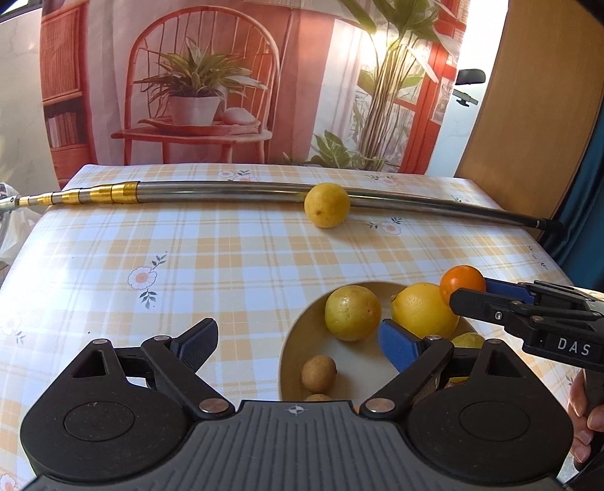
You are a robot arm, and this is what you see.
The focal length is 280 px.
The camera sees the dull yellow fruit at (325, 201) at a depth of 324 mm.
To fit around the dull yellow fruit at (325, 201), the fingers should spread 56 mm.
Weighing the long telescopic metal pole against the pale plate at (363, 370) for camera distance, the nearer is the pale plate.
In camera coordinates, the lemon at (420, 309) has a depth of 214 mm.
